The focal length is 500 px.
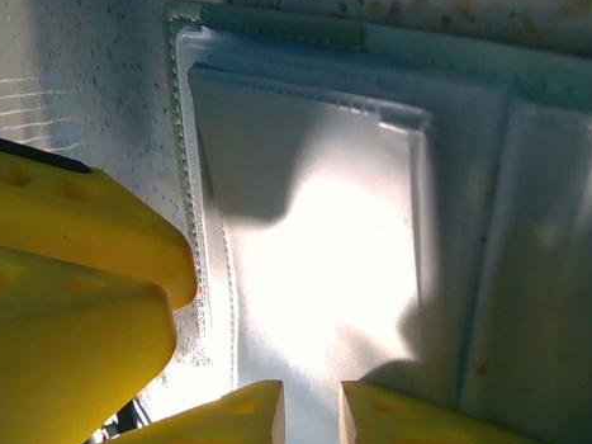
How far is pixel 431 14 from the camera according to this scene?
6.4 cm

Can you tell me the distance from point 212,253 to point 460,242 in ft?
0.22

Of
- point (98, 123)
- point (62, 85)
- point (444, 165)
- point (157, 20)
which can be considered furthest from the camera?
point (62, 85)

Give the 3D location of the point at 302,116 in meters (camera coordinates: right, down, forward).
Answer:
(0.001, -0.016, 0.077)

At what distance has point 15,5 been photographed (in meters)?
0.27

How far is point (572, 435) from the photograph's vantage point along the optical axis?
2.41 inches

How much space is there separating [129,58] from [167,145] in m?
0.03

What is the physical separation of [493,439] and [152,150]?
0.13 metres

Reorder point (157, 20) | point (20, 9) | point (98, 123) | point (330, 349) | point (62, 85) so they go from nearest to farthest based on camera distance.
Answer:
point (330, 349), point (157, 20), point (98, 123), point (62, 85), point (20, 9)

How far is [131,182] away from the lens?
191 mm

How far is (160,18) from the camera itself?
130 millimetres

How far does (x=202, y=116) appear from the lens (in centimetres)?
9.9

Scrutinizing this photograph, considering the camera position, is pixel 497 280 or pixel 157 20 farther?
pixel 157 20

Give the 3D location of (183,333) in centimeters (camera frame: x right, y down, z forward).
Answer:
(-4.1, 4.0, 18.0)

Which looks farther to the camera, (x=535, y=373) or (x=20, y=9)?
(x=20, y=9)

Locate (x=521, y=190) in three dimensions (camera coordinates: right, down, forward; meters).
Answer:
(0.026, -0.004, 0.056)

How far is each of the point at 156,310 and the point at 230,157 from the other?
1.26 inches

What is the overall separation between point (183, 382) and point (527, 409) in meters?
0.16

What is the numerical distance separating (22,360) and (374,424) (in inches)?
1.97

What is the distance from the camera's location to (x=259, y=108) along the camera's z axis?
0.08 m

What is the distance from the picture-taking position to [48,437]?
73 mm

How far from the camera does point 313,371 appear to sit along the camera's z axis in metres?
0.10

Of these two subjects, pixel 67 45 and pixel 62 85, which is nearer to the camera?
pixel 67 45
